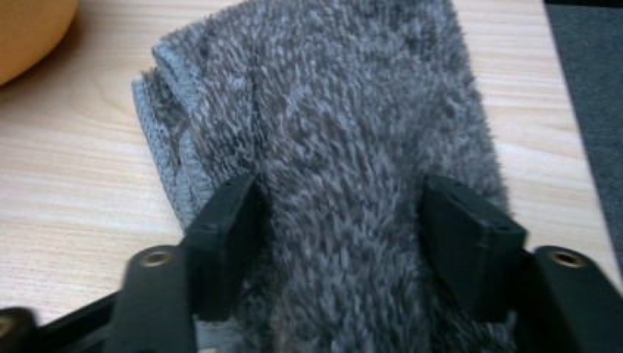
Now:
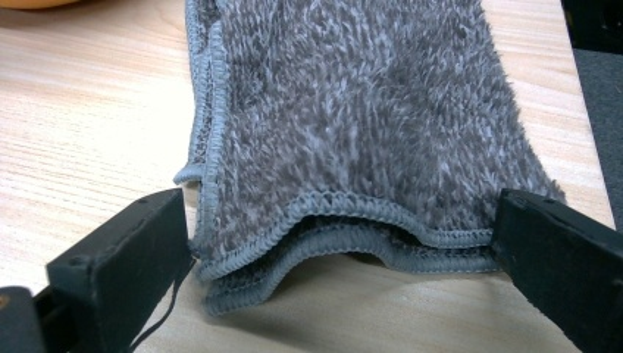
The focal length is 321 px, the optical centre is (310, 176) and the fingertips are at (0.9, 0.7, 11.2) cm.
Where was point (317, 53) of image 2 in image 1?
[304, 189]
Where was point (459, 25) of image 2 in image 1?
[447, 100]
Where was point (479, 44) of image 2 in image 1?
[470, 124]
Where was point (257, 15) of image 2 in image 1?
[232, 125]
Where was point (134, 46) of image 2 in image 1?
[74, 143]
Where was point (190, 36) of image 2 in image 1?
[152, 143]
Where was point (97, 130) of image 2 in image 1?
[47, 273]
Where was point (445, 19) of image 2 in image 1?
[433, 94]
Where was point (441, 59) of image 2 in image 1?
[427, 148]
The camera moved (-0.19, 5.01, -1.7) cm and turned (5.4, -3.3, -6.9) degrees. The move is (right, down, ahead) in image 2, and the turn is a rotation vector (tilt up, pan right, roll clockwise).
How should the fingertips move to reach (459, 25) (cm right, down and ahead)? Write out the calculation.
In image 1: (447, 100)
Lens distortion: small
Without the rotation = (447, 100) rotated by (-5.4, 3.3, 6.9) degrees = (474, 148)
Disparity in y = 148 - 25 = 123 px
Pixels from centre = 148 - 176 = -28 px
Depth = (focal length * move down - pixels from centre * move ahead) / disparity = (321 * 5.01 - (-28) * (-1.7)) / 123 = (1608.21 - 47.6) / 123 = 1560.61 / 123 = 12.7 cm
Right of the camera = (x - centre x) * depth / focal length = (459 - 310) * 12.7 / 321 = 5.9 cm
Down from the camera = (y - centre y) * depth / focal length = (25 - 176) * 12.7 / 321 = -6.0 cm
Offset = (right, down, depth) - fingertips = (5.9, -6.0, 12.7) - (0.9, 0.7, 11.2) = (5.0, -6.7, 1.5) cm
Between the fingers? no
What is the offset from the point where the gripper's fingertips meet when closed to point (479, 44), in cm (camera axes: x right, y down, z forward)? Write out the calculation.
In image 1: (470, 124)
Lens distortion: small
Without the rotation = (470, 124) rotated by (-5.4, 3.3, 6.9) degrees = (496, 175)
Disparity in y = 175 - 44 = 131 px
Pixels from centre = 175 - 176 = -1 px
Depth = (focal length * move down - pixels from centre * move ahead) / disparity = (321 * 5.01 - (-1) * (-1.7)) / 131 = (1608.21 - 1.7) / 131 = 1606.51 / 131 = 12.3 cm
Right of the camera = (x - centre x) * depth / focal length = (479 - 310) * 12.3 / 321 = 6.5 cm
Down from the camera = (y - centre y) * depth / focal length = (44 - 176) * 12.3 / 321 = -5.1 cm
Offset = (right, down, depth) - fingertips = (6.5, -5.1, 12.3) - (0.9, 0.7, 11.2) = (5.6, -5.8, 1.1) cm
Between the fingers? no
